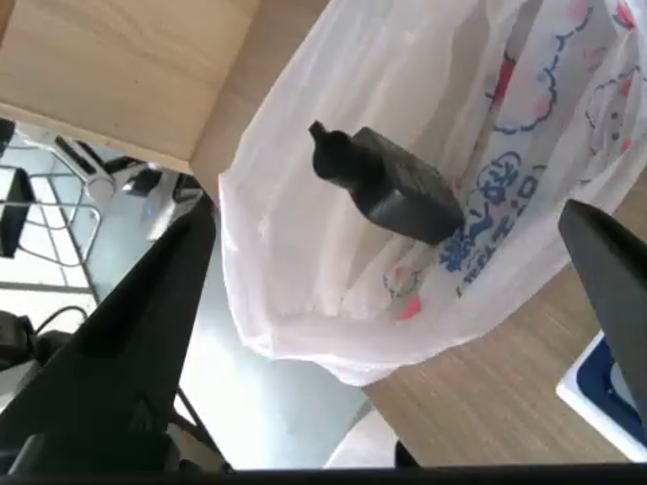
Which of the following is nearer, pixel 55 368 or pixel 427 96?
pixel 55 368

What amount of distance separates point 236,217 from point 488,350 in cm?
20.0

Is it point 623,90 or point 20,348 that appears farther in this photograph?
point 20,348

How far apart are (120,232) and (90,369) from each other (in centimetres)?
270.0

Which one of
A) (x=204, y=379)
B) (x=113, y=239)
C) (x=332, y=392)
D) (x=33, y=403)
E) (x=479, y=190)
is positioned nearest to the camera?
(x=33, y=403)

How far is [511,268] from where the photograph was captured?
254 millimetres

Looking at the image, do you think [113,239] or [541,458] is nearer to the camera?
[541,458]

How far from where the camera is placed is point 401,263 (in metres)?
0.357

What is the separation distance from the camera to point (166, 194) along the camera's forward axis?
1.791 metres

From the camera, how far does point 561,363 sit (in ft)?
0.907

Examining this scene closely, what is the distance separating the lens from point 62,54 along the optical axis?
0.523 metres

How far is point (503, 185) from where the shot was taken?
0.314m

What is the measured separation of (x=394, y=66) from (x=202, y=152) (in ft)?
1.268

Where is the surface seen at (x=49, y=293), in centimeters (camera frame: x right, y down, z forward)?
(-152.8, 28.2, 254.8)

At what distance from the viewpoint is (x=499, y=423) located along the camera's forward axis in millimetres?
295

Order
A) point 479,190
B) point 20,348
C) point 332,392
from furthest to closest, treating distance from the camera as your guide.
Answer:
point 332,392 → point 20,348 → point 479,190

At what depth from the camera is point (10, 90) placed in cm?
51.7

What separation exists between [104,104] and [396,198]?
464mm

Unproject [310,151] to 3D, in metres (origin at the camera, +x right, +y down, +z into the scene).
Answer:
(-0.008, -0.066, 0.321)

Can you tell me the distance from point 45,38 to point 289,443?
1310 mm

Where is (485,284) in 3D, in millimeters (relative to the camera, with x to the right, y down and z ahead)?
(98, 25, 259)

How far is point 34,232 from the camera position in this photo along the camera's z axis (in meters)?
2.939

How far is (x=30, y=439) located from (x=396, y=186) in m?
0.242
